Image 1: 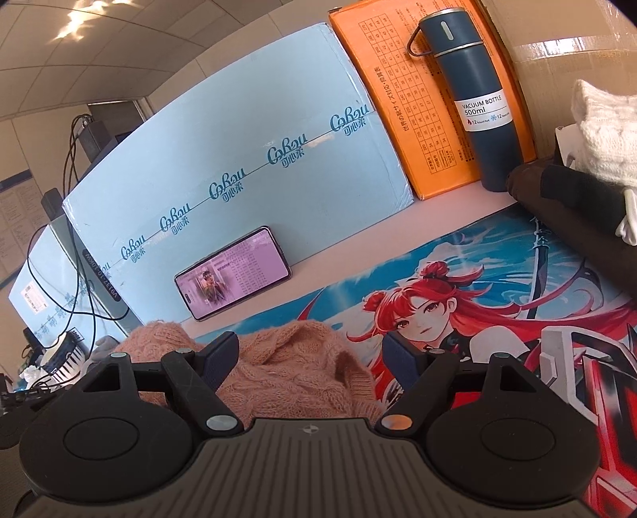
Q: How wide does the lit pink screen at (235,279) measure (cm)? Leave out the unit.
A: 6.7
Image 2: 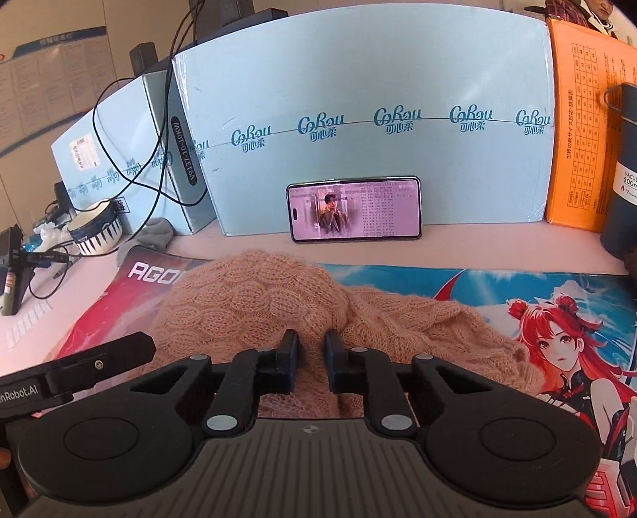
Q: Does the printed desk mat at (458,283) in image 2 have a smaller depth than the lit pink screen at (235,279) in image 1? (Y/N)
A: Y
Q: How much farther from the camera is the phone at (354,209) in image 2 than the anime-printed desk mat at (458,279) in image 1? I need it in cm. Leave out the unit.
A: 12.8
